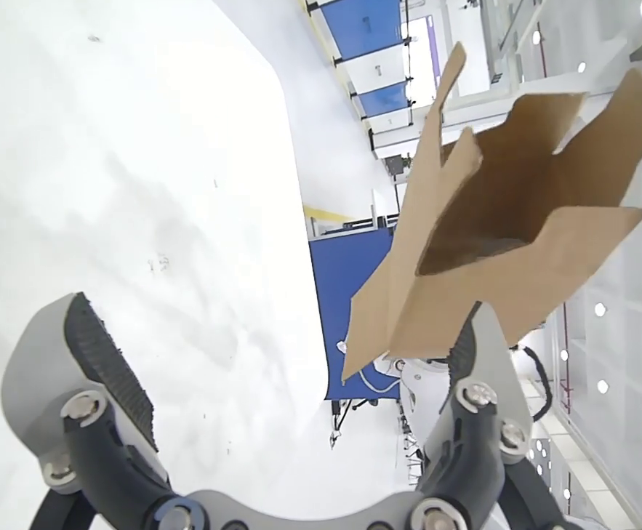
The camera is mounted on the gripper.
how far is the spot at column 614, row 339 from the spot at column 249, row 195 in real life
771.7 centimetres
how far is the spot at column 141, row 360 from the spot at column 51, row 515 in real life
18.8 centimetres
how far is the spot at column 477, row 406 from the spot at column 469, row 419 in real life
0.5 centimetres
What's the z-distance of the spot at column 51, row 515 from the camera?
6.5 centimetres
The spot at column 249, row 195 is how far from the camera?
45.3 centimetres
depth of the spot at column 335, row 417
292.0 centimetres
